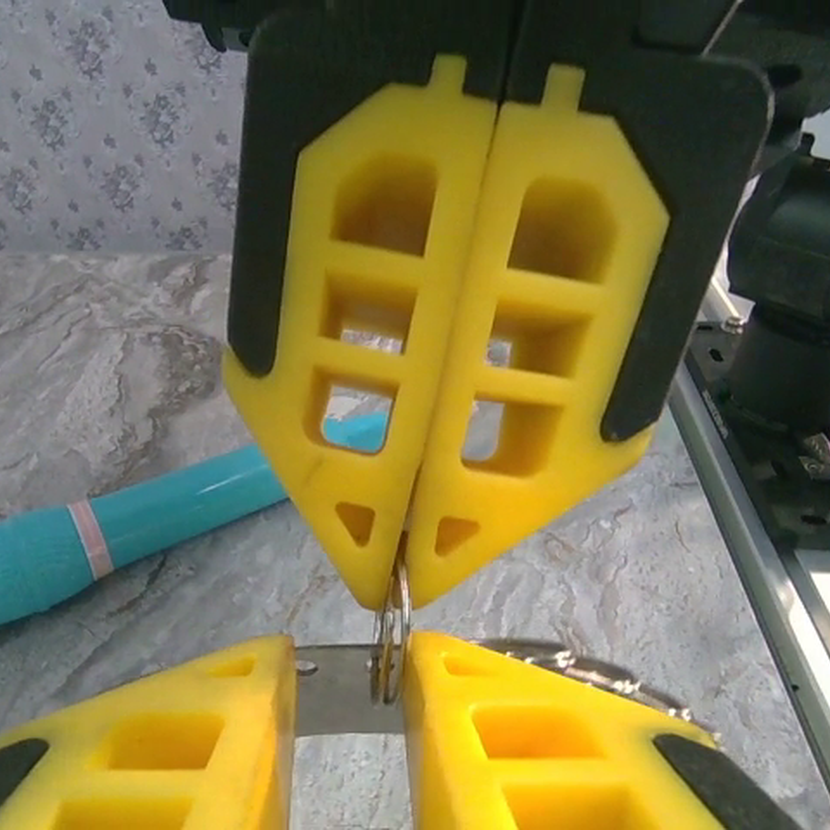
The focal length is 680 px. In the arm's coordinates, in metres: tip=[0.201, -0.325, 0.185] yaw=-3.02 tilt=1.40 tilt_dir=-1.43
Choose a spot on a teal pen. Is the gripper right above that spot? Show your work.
Teal pen: at (120, 528)
Going straight down, the gripper lands at: (345, 678)
Error right in the image ≈ -0.113 m
Error up in the image ≈ 0.166 m
Image right, in the arm's axes = (cos(yaw), sin(yaw)) = (cos(-3.02), sin(-3.02)) = (-0.993, -0.121)
Image up, in the arm's axes = (-sin(yaw), cos(yaw)) = (0.121, -0.993)
Move = error right · image right + error up · image up = -0.113 · (-0.993, -0.121) + 0.166 · (0.121, -0.993) = (0.132, -0.151) m
Target = tip + move = (0.201, -0.325) + (0.132, -0.151) = (0.333, -0.476) m
Length of the move = √(0.132² + (-0.151)²) = 0.201 m
Lined up (within 0.02 m)? 0.201 ≥ 0.02, so no
